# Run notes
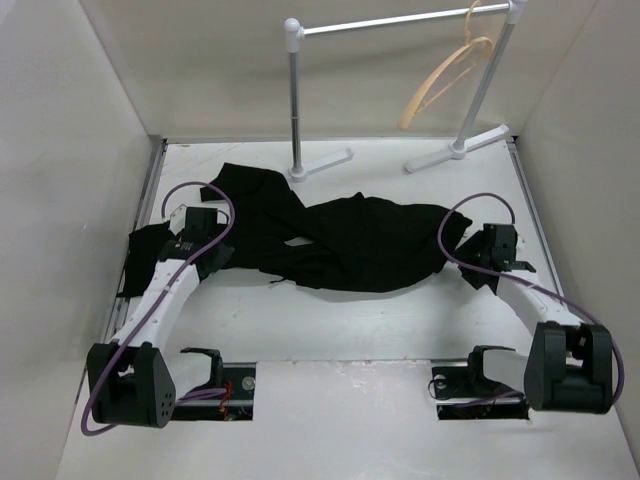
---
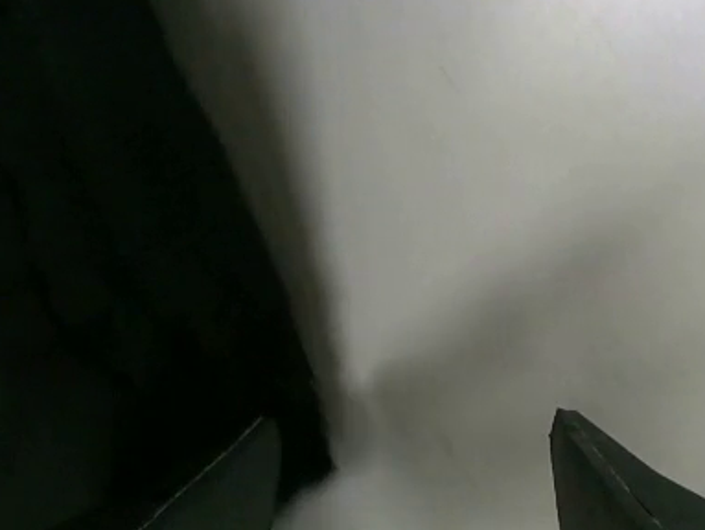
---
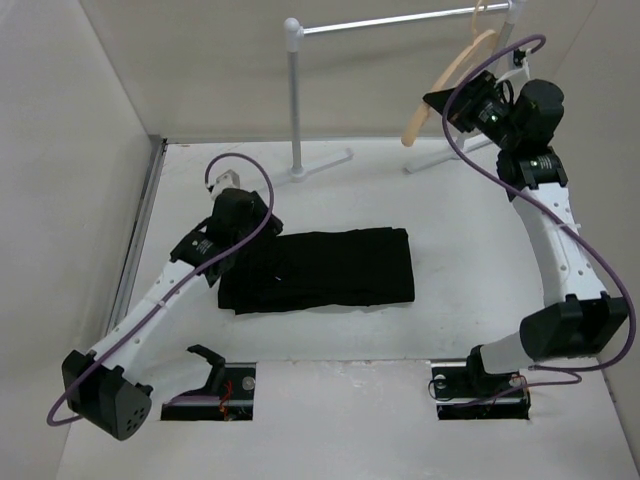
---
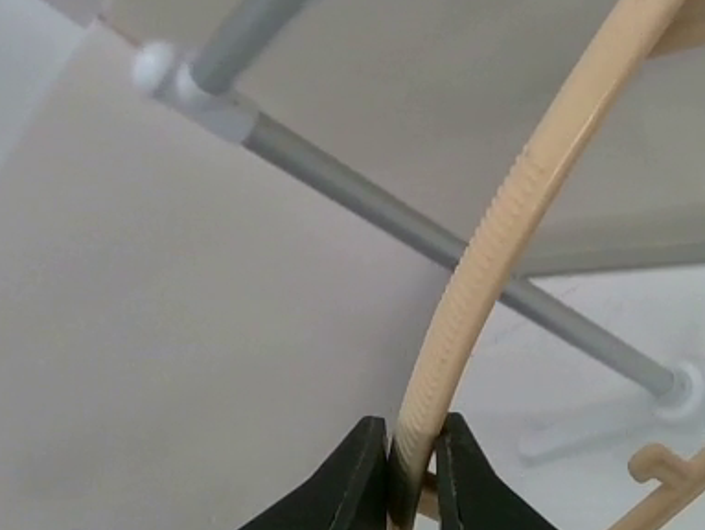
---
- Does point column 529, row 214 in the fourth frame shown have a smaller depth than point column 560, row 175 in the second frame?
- Yes.
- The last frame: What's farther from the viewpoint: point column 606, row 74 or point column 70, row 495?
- Point column 70, row 495.
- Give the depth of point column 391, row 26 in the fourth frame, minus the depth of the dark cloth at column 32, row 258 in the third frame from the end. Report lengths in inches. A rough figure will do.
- 18 inches.
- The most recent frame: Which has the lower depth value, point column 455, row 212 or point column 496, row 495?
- Point column 496, row 495.
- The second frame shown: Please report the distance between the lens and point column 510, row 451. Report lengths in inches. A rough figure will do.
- Approximately 7 inches.
